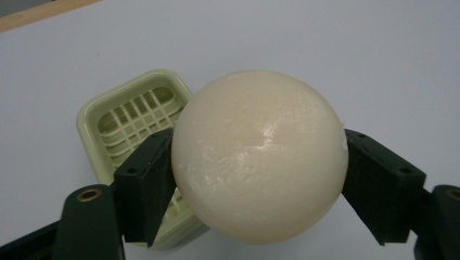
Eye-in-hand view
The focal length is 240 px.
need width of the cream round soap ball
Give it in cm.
Approx. 5.8 centimetres
